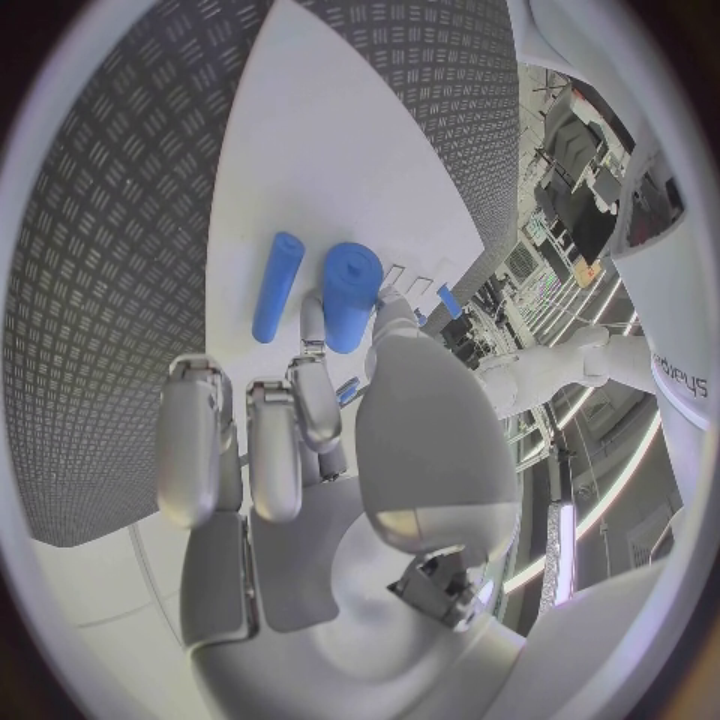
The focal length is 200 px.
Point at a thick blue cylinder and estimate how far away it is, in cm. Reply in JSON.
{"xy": [285, 254], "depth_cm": 8.0}
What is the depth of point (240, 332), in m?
0.111
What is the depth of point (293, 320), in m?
0.133
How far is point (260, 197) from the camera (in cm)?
6.5
